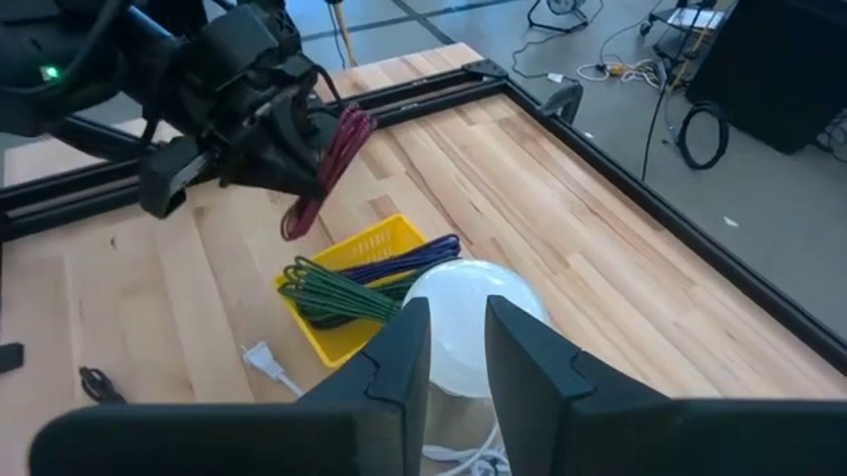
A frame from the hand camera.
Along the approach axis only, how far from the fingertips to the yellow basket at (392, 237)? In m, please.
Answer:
0.356 meters
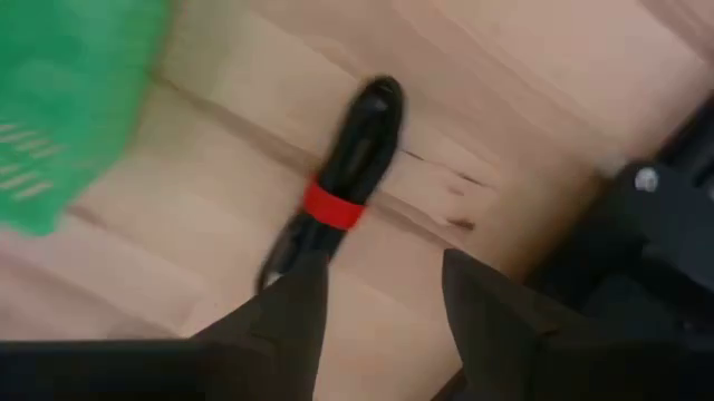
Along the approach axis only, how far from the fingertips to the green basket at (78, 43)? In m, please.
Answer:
0.073 meters
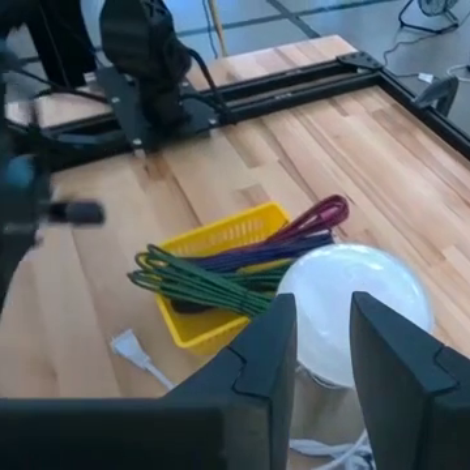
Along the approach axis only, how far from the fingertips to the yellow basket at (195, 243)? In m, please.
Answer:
0.301 meters
